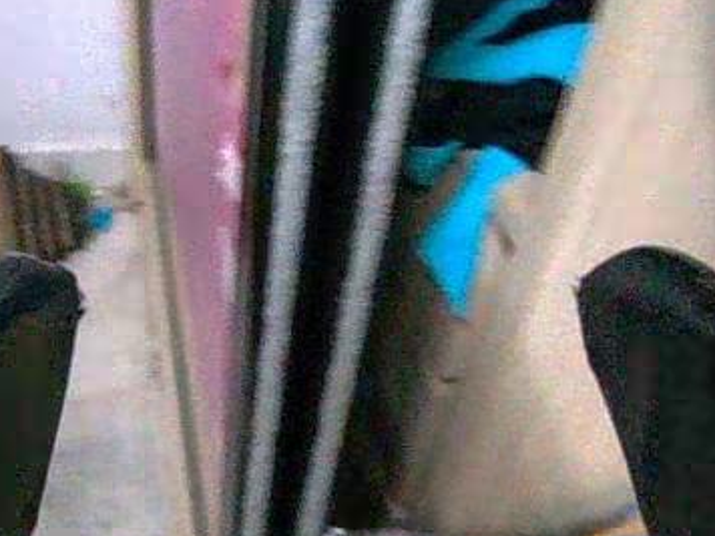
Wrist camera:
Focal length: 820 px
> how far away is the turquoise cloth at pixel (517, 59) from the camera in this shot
0.475 m.
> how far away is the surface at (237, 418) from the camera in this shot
0.421 m.
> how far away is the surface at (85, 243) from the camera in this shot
1.190 m.
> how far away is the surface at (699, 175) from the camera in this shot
0.392 m.
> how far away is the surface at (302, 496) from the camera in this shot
0.465 m.
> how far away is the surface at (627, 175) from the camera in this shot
0.380 m.
